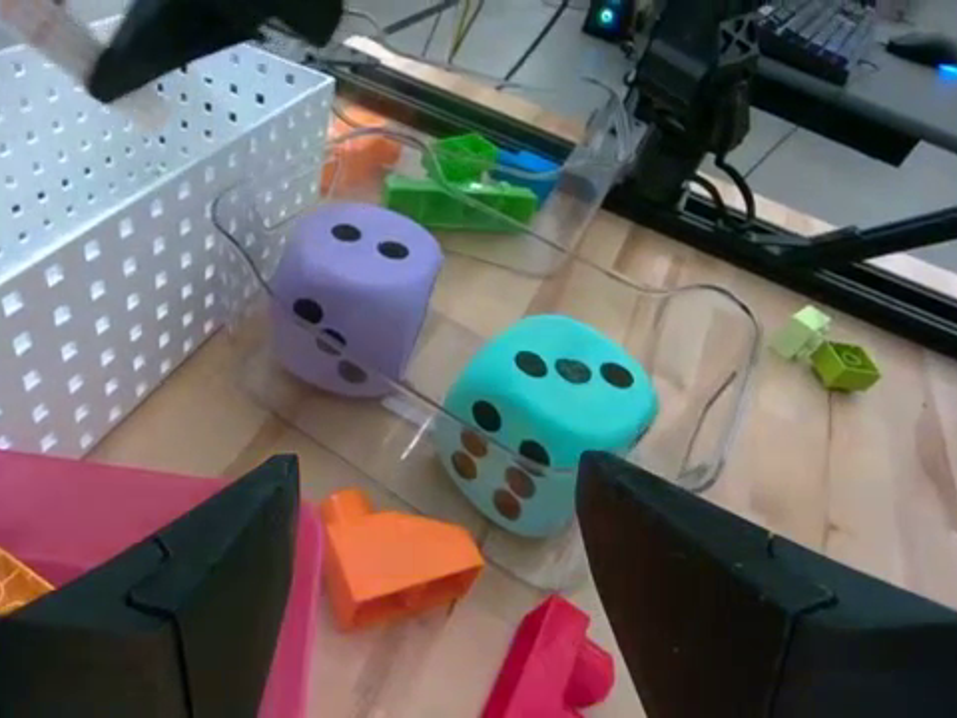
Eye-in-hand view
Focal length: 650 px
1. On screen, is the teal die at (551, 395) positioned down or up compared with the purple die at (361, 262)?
Down
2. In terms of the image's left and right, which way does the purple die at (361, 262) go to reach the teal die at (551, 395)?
Right
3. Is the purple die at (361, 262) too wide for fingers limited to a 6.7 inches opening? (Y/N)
N
